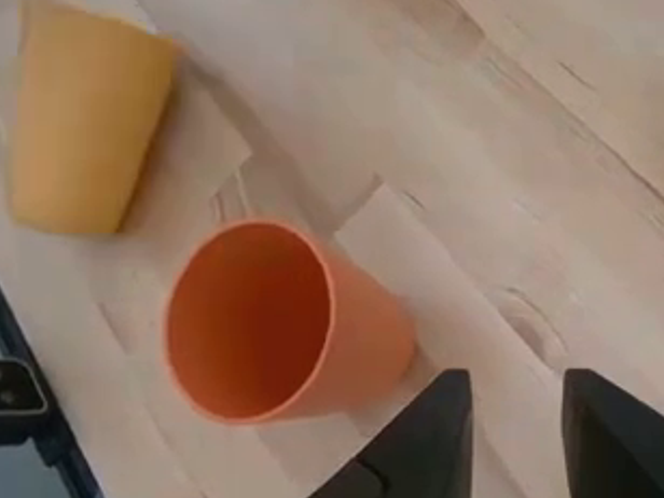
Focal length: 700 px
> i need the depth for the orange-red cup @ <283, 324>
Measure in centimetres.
approx. 33.8 cm
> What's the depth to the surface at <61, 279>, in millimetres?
approx. 484 mm
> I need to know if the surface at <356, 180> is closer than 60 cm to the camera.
yep
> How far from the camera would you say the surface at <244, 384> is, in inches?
approx. 12.0 in
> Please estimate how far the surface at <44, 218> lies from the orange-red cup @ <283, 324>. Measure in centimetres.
approx. 17.8 cm
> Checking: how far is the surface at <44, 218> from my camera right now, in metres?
approx. 0.434 m
